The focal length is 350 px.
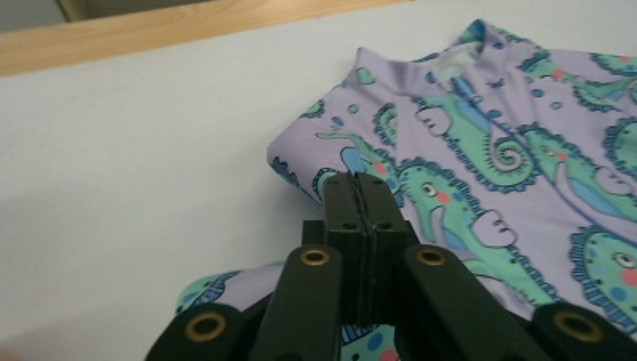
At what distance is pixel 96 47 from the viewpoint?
0.298 m

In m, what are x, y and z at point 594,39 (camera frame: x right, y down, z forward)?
(0.258, -0.132, 0.323)

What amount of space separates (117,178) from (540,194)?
0.817 ft

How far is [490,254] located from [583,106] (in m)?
0.150

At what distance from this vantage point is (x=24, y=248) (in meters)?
0.171

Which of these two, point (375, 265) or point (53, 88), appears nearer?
point (375, 265)

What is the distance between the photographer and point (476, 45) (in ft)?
0.941

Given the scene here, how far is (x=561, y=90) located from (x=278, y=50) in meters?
0.218

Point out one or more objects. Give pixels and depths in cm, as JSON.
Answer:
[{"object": "collar", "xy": [465, 58], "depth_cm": 28.2}, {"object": "folded sleeve", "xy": [297, 162], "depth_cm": 16.1}]

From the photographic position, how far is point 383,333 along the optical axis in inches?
4.68

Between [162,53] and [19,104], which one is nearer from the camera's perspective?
[19,104]

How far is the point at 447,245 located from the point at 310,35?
0.207m

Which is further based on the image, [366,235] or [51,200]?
[51,200]

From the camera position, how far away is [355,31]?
304mm

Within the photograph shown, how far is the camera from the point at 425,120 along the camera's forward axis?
232 millimetres

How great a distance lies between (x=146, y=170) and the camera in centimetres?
20.3

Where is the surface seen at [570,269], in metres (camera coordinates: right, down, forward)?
(0.131, 0.046, 0.179)

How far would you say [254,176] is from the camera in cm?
20.6
